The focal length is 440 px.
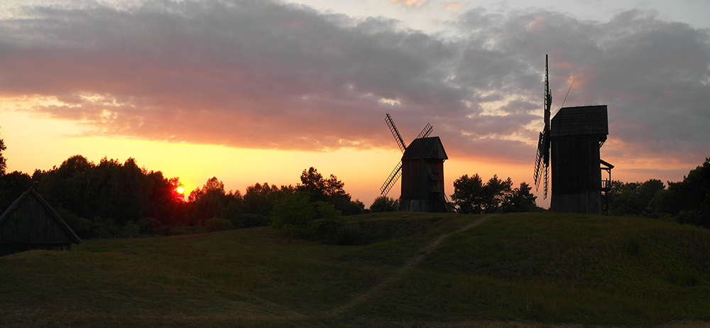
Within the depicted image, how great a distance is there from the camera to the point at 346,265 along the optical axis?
33.8 metres

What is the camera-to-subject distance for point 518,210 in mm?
65188

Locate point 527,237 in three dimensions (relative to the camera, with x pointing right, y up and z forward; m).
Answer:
(14.16, -6.04, 36.28)

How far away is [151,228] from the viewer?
76.5m

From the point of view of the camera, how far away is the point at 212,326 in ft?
52.8

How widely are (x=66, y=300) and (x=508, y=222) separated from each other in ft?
116

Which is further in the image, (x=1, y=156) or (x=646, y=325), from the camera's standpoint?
(x=1, y=156)

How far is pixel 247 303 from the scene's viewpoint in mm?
21250

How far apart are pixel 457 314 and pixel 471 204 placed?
43.0 meters

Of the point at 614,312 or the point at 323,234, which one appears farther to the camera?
the point at 323,234

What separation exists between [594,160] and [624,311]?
25.9 metres

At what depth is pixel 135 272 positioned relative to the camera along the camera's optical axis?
76.7 ft

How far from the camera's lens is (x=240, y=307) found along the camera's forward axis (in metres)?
20.1

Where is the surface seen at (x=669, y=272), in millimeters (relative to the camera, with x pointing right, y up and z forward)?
(21275, -7315, 29812)

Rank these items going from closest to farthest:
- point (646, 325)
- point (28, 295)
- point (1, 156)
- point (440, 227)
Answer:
point (28, 295) → point (646, 325) → point (440, 227) → point (1, 156)

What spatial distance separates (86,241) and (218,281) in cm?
3787

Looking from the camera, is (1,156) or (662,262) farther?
(1,156)

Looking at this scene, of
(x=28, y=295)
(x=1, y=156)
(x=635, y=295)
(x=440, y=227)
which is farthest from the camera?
(x=1, y=156)

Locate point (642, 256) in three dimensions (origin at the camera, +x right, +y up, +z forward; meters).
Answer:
(20.68, -6.67, 31.77)

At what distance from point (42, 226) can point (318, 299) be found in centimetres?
2087

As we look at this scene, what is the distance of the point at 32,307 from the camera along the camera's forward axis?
15812mm

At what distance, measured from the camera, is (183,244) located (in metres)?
44.9

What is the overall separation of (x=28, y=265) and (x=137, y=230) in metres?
54.4
